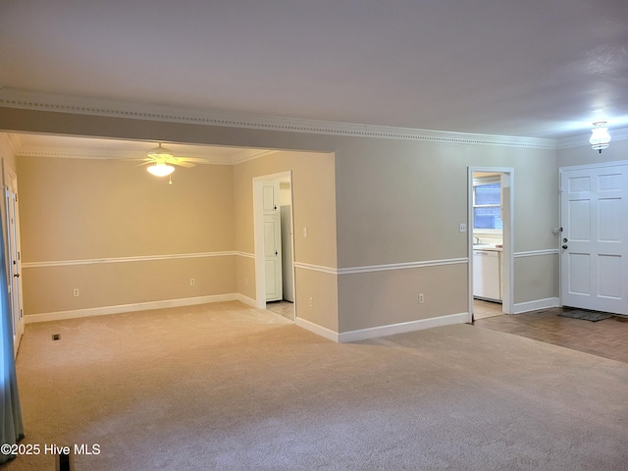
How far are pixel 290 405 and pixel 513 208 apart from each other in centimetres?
448

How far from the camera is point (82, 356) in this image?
15.6 feet

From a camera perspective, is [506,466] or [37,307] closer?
[506,466]

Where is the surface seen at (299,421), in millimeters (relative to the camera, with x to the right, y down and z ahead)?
(-102, 1328, 3162)

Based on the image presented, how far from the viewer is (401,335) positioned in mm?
5348

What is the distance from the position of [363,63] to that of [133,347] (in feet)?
13.2

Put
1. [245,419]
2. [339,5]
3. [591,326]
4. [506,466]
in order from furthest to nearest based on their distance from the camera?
1. [591,326]
2. [245,419]
3. [506,466]
4. [339,5]

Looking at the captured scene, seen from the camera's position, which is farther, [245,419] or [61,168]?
[61,168]

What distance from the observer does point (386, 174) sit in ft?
17.5

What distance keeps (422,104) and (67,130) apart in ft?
10.1

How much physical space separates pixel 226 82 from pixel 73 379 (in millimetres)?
3036

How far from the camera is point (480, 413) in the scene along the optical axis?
10.5 feet

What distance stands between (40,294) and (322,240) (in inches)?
166

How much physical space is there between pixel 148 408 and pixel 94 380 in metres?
0.96

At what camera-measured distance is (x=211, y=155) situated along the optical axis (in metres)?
7.38

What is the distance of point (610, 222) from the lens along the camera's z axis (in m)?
6.02

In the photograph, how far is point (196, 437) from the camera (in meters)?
2.97

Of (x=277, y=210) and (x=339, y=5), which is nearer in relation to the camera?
(x=339, y=5)

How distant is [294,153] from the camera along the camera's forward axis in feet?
18.7

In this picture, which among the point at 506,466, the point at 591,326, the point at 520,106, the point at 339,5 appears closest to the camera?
the point at 339,5

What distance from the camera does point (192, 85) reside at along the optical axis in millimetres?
3312

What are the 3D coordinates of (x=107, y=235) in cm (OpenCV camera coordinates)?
(-317, -1, 680)

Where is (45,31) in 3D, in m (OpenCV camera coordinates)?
(-1.40, -1.06, 2.31)
